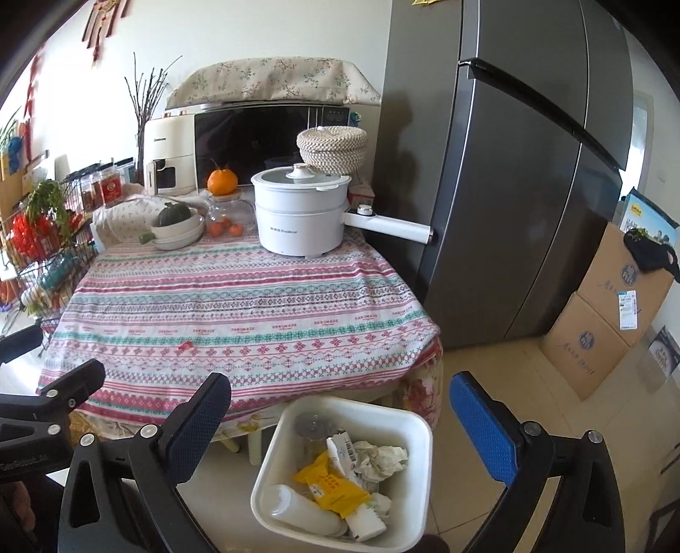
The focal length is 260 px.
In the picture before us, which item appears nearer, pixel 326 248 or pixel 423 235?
pixel 423 235

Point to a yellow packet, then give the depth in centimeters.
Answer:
(336, 485), 30.5 centimeters

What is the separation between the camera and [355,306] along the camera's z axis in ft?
1.56

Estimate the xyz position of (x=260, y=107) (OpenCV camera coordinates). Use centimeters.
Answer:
(-21.8, -51.1, 53.8)

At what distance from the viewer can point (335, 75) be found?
0.50 m

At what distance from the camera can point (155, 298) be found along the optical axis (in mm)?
441

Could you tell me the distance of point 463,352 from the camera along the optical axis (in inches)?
31.97

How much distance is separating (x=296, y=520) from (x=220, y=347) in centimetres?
27.6

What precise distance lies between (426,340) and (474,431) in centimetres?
32.1

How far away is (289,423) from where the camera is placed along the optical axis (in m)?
0.35

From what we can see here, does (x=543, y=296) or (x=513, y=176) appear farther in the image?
(x=543, y=296)

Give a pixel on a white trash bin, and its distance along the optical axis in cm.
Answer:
(361, 409), 37.1 cm

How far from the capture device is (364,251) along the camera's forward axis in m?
0.65

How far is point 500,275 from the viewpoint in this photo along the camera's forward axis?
24.18 inches

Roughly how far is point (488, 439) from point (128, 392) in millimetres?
425

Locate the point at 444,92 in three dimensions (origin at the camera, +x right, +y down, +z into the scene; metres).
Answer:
(0.231, -0.463, 0.416)

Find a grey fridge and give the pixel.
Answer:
(510, 191)

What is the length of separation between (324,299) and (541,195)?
1.941 feet

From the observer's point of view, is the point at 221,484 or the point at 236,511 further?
the point at 221,484

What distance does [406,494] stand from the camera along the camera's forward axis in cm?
30.9

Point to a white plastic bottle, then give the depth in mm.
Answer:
(298, 511), 243 mm
